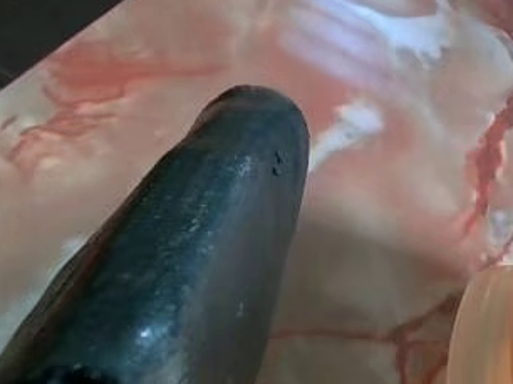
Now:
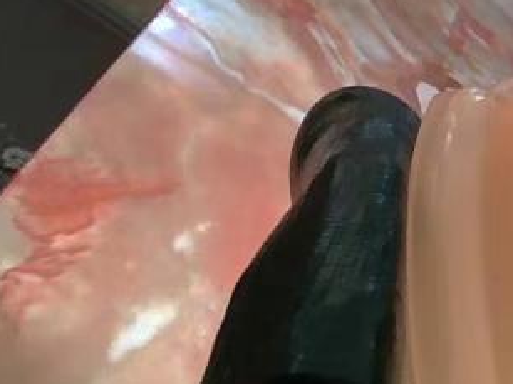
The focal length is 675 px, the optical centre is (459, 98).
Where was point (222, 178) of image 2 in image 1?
[273, 64]
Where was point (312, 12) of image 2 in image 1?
out of view
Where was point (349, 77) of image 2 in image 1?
out of view
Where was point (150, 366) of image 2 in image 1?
hidden
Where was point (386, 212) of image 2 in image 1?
on the gripper
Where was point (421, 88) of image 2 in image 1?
out of view
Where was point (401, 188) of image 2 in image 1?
on the gripper
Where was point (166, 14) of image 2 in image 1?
out of view
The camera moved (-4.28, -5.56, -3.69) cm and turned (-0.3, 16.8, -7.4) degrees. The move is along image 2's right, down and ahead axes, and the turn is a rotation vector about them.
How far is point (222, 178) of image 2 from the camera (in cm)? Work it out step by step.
Same point in image 1: (273, 64)
Lens distortion: small
Corrected for the turn = (273, 64) rotated by (0.3, -16.8, 7.4) degrees = (42, 15)
Parallax in x = 42 - 222 = -180 px
Pixels from centre = 42 - 459 = -417 px
Depth = (focal length × move right - pixels from centre × move ahead) / parallax = (675 × (-4.28) - (-417) × (-3.69)) / (-180) = (-2889 - 1538.73) / (-180) = -4427.73 / (-180) = 24.6 cm
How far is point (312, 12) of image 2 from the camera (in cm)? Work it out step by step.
Same point in image 1: out of view, so can't triangulate
Depth ≈ 37.7 cm
